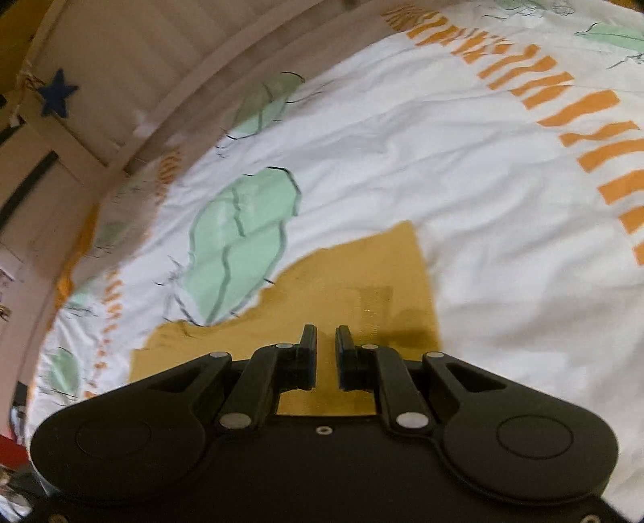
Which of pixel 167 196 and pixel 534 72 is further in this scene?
pixel 167 196

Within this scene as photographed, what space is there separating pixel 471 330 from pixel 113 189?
1206 mm

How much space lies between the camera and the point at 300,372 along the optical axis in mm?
97

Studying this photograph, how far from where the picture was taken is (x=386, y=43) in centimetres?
45.9

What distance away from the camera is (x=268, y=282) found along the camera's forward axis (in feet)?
0.947

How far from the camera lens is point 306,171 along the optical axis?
0.326 meters

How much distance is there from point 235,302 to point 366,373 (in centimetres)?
23.9

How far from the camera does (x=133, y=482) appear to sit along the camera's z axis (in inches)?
1.28

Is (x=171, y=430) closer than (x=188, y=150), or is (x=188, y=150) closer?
(x=171, y=430)

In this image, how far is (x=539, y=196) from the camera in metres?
0.160

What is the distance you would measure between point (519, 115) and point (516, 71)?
0.086 metres

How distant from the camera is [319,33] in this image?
69.1 centimetres

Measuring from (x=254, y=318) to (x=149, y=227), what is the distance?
63.3 centimetres

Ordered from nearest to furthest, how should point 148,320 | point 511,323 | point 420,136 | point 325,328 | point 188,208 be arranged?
point 511,323 < point 325,328 < point 420,136 < point 148,320 < point 188,208

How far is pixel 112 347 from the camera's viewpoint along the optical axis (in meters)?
0.447

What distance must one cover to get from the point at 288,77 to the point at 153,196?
1.766ft

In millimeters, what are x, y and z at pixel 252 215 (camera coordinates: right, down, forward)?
(-91, -60, 360)

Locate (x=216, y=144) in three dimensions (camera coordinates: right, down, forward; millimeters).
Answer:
(-282, -310, 699)

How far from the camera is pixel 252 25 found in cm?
68.0

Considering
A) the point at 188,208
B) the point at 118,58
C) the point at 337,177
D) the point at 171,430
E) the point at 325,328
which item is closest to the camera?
the point at 171,430

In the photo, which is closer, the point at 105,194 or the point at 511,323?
the point at 511,323

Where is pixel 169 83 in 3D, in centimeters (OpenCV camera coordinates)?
(-56.1, -64.9, 82.8)

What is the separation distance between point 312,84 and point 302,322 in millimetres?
546
